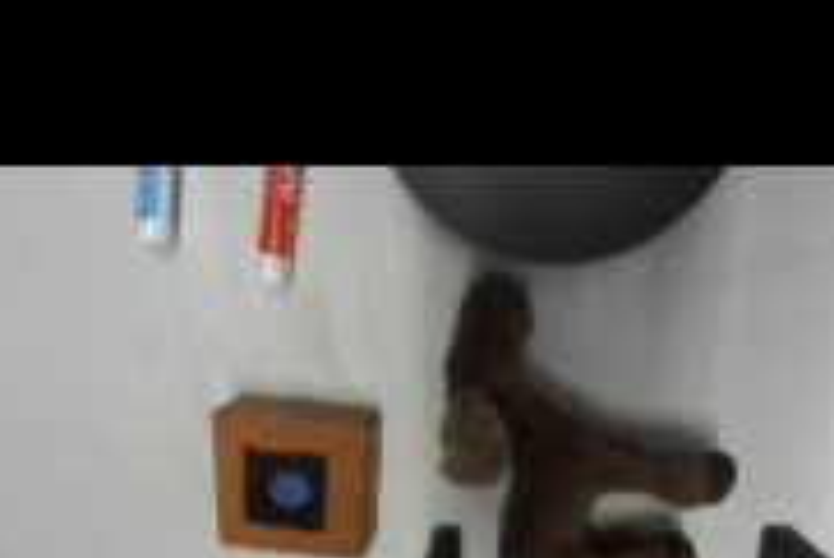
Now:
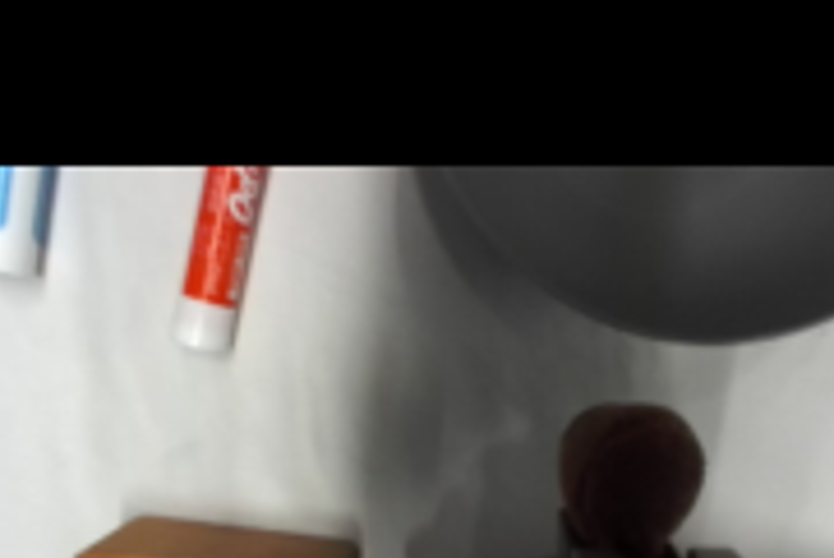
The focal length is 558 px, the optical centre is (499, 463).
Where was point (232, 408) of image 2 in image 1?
[294, 322]
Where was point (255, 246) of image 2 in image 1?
[300, 217]
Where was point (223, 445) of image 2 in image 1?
[290, 346]
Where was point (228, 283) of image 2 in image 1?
[285, 241]
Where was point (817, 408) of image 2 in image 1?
[689, 307]
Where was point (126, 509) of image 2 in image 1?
[237, 388]
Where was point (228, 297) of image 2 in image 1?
[285, 250]
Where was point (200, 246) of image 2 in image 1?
[267, 219]
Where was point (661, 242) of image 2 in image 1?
[561, 195]
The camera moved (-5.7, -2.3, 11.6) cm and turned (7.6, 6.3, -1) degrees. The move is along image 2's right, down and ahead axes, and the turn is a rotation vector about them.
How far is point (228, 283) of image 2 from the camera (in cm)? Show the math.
In image 1: (285, 241)
Lens distortion: small
With the camera's turn undone = (285, 241) rotated by (-7.6, -6.3, 1) degrees = (226, 310)
Shift in y = 310 - 283 = 27 px
Pixels from centre = 310 - 463 = -153 px
Depth = (focal length · move down - pixels from centre · move ahead) / shift = (558 · (-2.3) - (-153) · 11.6) / 27 = (-1283.4 - (-1774.8)) / 27 = 491.4 / 27 = 18.2 cm
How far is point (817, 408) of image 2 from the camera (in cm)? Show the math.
In image 1: (689, 307)
Lens distortion: small
With the camera's turn undone = (689, 307) rotated by (-7.6, -6.3, 1) degrees = (621, 390)
Shift in x = 621 - 817 = -196 px
Pixels from centre = 621 - 499 = 122 px
Depth = (focal length · move right - pixels from centre · move ahead) / shift = (558 · (-5.7) - 122 · 11.6) / (-196) = (-3180.6 - 1415.2) / (-196) = -4595.8 / (-196) = 23.4 cm
